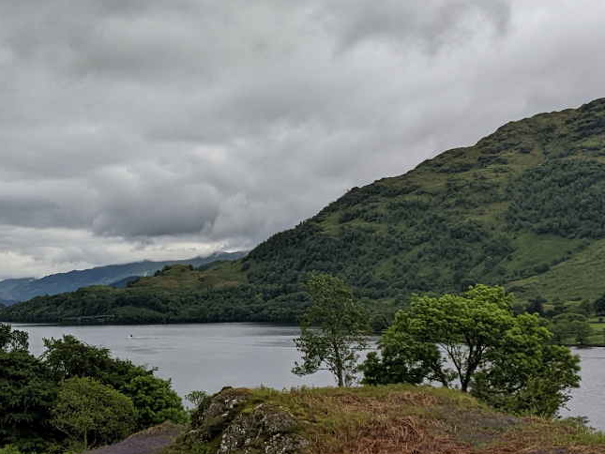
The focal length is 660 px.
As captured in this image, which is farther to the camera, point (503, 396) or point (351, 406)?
point (503, 396)

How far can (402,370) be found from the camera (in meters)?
47.5

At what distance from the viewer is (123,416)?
52644 millimetres

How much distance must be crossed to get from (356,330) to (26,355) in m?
29.5

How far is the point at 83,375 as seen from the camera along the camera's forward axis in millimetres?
58995

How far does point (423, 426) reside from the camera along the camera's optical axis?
2110cm

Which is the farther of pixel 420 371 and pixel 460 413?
pixel 420 371

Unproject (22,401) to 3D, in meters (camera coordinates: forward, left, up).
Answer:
(49.22, 21.94, -13.91)

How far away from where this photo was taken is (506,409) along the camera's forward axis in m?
43.8

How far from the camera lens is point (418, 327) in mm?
48789

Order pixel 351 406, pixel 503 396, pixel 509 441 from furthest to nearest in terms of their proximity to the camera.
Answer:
pixel 503 396, pixel 351 406, pixel 509 441

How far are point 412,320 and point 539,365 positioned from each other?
28.8ft

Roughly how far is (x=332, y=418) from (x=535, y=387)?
27453mm

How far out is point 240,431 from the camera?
2157 centimetres

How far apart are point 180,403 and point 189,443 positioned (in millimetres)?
46006

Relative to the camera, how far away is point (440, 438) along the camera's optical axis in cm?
2014

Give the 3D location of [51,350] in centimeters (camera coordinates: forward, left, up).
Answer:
(6242, 2479, -1240)

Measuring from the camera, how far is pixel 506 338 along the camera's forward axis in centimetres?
4959

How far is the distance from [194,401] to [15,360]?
28.7 meters

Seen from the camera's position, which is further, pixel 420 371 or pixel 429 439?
pixel 420 371

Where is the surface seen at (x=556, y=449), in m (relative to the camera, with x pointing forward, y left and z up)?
(18.20, -6.12, -5.57)

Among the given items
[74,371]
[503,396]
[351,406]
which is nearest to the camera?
[351,406]

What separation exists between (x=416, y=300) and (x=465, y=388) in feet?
22.2
